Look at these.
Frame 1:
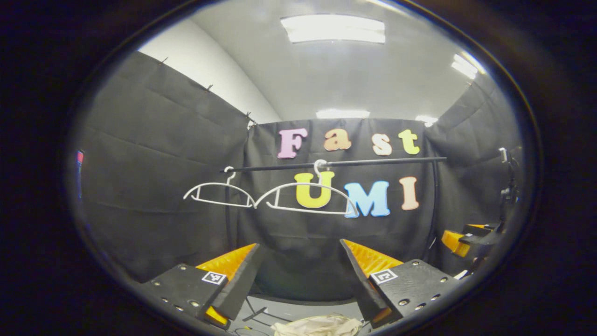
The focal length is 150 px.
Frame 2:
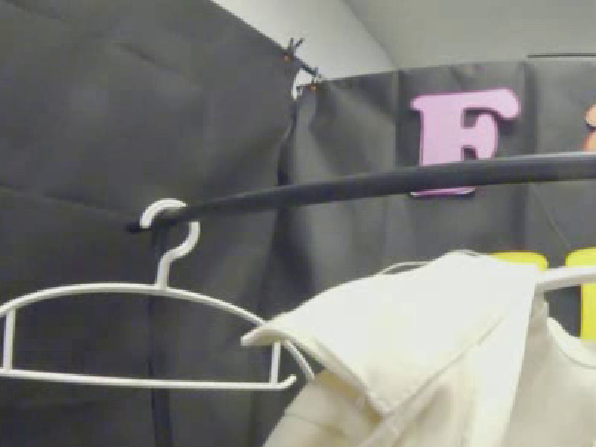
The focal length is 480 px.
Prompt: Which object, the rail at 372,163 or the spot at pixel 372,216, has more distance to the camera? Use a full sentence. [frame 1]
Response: Of the rail at 372,163 and the spot at pixel 372,216, the one with the larger depth is the spot at pixel 372,216.

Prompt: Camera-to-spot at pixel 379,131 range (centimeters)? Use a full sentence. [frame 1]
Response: From the lens, the spot at pixel 379,131 is about 119.3 cm away.

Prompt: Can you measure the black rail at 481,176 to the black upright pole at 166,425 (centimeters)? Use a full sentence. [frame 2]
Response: As the crow flies, the black rail at 481,176 to the black upright pole at 166,425 is 42.8 cm.

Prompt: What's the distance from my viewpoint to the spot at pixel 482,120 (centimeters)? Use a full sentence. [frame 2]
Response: Relative to the camera, the spot at pixel 482,120 sits at a depth of 115.1 cm.

